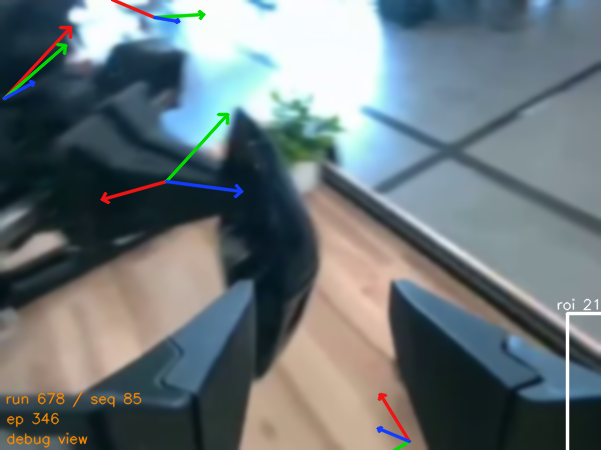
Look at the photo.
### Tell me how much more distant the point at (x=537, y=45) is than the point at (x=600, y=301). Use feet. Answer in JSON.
{"result_ft": 5}

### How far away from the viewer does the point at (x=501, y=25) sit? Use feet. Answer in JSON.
{"result_ft": 10}

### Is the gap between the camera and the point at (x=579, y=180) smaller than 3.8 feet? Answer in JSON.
{"result": false}

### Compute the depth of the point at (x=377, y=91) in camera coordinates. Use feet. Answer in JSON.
{"result_ft": 9}

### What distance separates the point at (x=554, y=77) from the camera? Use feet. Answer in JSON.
{"result_ft": 8}

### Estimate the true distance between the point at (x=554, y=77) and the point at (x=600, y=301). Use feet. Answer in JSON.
{"result_ft": 5}

